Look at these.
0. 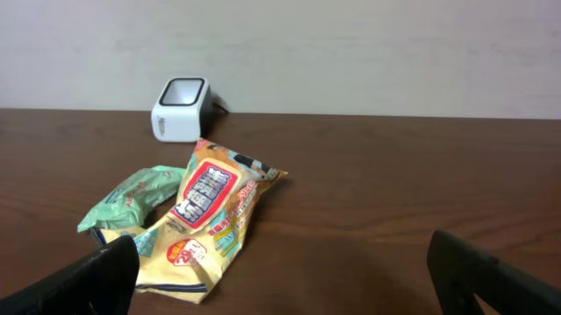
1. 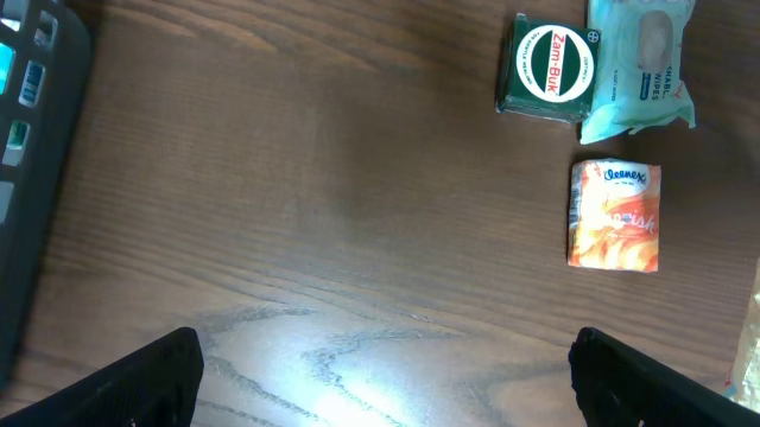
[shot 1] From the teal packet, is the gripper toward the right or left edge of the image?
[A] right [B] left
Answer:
B
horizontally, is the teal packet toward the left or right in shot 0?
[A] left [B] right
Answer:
A
